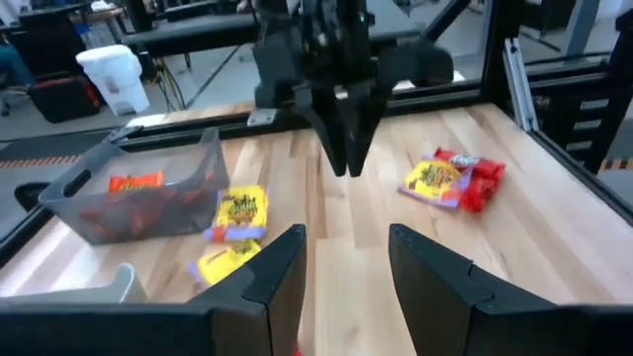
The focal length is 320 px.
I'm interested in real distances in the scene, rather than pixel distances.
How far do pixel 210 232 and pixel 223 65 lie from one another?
157.57 inches

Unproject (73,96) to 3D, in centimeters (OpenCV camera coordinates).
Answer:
(-257.7, -88.6, 332.5)

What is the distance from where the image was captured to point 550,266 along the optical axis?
292 mm

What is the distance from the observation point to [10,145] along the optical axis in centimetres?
307.0

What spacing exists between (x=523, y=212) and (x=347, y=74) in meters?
0.252

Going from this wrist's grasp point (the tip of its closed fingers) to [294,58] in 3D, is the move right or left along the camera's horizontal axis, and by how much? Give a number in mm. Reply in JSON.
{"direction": "left", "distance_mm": 28}

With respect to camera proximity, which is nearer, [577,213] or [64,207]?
[577,213]

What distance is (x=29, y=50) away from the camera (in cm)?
332.2

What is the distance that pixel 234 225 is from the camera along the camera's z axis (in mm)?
385

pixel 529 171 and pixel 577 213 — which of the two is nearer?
pixel 577 213

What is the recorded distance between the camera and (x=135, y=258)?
38.0 cm

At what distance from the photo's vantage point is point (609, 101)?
0.557m

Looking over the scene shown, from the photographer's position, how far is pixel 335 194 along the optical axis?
0.424m

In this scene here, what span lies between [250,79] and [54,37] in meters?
2.077

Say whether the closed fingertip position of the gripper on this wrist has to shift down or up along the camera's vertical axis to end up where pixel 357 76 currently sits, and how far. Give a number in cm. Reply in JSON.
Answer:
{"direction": "up", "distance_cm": 10.4}

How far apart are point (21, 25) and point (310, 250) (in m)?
4.519

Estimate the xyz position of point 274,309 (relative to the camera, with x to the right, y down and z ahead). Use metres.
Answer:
(-0.009, 0.025, 0.061)

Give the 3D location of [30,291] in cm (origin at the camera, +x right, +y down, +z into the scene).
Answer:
(-33.1, 12.6, 36.3)

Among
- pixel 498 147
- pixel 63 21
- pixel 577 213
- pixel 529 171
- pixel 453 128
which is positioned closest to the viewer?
pixel 577 213

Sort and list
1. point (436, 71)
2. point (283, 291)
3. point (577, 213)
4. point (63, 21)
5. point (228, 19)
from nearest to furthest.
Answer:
point (283, 291) → point (436, 71) → point (577, 213) → point (228, 19) → point (63, 21)

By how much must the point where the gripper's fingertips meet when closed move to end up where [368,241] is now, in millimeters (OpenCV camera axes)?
(43, 47, 241)

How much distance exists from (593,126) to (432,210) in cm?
44.8

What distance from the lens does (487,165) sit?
1.296ft

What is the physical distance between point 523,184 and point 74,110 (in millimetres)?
4231

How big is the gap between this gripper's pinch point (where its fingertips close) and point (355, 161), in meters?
0.185

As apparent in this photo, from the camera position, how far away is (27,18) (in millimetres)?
3230

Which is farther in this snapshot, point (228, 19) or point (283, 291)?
point (228, 19)
